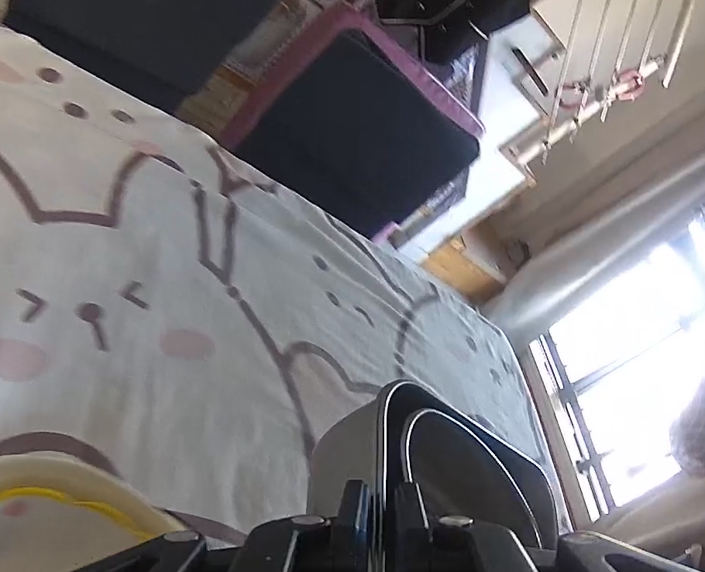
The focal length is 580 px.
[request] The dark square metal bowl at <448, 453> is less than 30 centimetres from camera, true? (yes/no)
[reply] Yes.
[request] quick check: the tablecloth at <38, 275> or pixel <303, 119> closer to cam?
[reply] tablecloth at <38, 275>
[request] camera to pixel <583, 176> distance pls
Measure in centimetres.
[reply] 308
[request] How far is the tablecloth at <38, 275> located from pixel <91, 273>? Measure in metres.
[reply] 0.04
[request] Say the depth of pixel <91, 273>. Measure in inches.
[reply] 16
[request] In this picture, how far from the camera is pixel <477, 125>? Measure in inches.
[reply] 82
